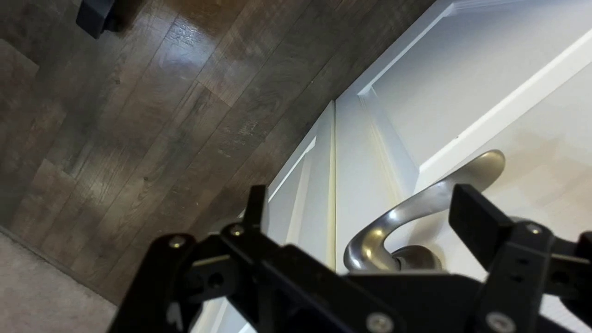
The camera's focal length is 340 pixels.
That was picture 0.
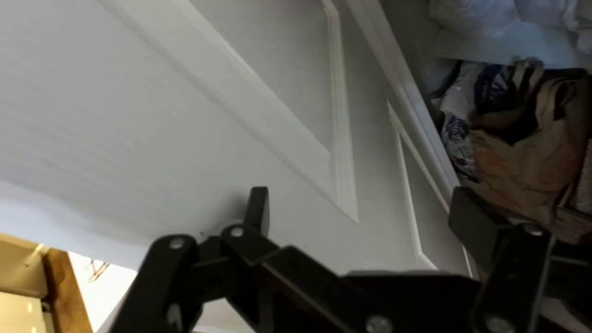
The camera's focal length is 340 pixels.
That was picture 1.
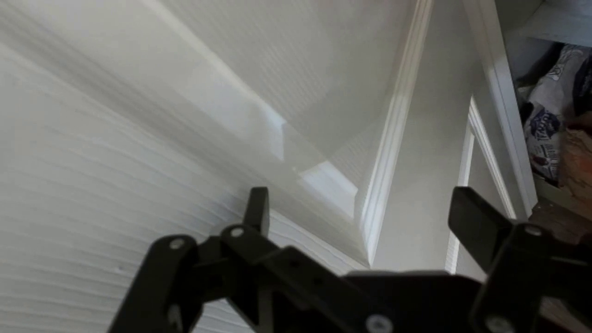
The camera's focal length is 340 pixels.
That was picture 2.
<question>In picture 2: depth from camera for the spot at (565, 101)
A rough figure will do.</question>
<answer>Looks like 3 ft.</answer>
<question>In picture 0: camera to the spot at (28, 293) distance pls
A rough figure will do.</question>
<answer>Estimated at 5 ft.</answer>
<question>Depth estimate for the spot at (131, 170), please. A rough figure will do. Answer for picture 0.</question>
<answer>Its depth is about 4 ft.</answer>
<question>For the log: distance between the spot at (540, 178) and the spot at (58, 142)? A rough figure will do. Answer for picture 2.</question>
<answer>Straight line: 4 ft.</answer>
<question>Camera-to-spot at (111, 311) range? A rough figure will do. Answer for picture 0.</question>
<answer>The depth is 5 ft.</answer>
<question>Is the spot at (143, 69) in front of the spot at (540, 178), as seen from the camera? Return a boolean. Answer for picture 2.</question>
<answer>true</answer>
